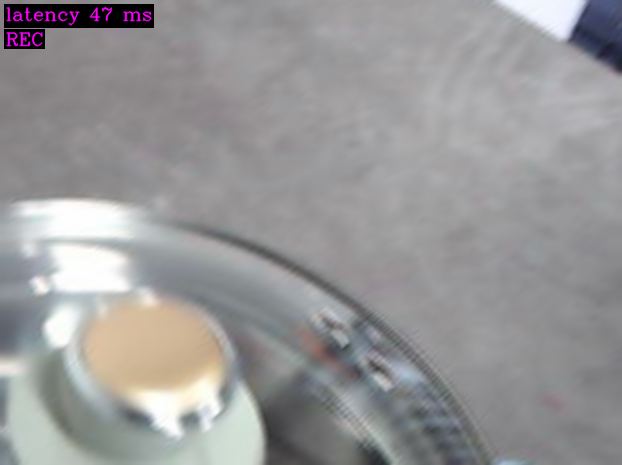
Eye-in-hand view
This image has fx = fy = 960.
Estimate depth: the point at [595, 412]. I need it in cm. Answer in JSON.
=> {"result_cm": 58.2}
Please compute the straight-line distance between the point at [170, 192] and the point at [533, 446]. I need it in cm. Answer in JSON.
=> {"result_cm": 27.5}
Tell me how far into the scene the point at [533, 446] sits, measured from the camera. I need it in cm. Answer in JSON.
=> {"result_cm": 54.5}
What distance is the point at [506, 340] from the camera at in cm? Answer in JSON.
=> {"result_cm": 61.2}
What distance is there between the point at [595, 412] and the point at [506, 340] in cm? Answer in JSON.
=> {"result_cm": 6.6}
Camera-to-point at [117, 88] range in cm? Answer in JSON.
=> {"result_cm": 72.1}
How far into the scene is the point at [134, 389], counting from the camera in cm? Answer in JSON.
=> {"result_cm": 23.1}
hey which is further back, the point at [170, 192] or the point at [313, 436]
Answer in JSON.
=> {"result": "point at [170, 192]"}
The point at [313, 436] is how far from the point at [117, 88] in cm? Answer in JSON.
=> {"result_cm": 43.1}
